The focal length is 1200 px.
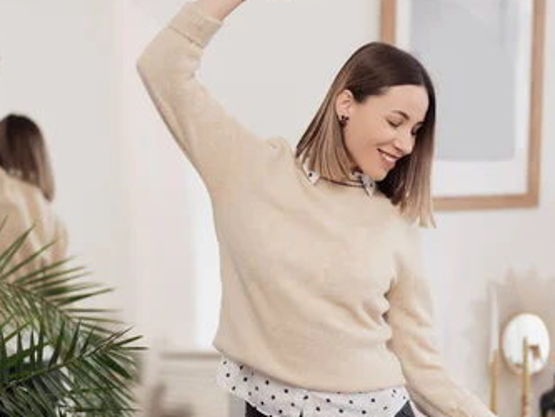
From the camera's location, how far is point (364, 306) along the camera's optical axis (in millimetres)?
1982

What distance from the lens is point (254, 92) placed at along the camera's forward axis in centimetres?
277

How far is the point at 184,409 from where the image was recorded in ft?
8.67

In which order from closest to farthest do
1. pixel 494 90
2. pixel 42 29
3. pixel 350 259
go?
pixel 350 259 < pixel 42 29 < pixel 494 90

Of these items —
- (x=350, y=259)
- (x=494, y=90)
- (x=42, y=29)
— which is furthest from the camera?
(x=494, y=90)

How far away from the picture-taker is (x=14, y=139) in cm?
249

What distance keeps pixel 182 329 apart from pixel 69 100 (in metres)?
0.55

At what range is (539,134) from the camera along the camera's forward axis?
3.15 meters

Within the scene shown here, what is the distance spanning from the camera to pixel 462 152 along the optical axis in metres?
3.05

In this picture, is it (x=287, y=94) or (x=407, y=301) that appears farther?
(x=287, y=94)

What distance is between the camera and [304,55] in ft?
9.27

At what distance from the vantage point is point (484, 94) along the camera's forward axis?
3069 mm

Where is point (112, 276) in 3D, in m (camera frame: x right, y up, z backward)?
(-0.35, -0.15, -2.57)

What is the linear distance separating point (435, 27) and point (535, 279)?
721 mm

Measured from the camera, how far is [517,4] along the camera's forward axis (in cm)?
309

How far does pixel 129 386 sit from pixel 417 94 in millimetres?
994

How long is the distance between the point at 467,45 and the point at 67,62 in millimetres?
1050

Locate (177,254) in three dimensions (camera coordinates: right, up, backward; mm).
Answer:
(-221, -101, -2645)

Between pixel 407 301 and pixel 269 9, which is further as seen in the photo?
pixel 269 9

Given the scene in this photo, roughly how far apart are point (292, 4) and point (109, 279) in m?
0.78

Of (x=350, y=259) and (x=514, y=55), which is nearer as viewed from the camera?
(x=350, y=259)

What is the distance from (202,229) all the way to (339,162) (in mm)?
759

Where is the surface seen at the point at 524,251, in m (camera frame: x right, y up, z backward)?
(0.66, -0.11, -3.18)
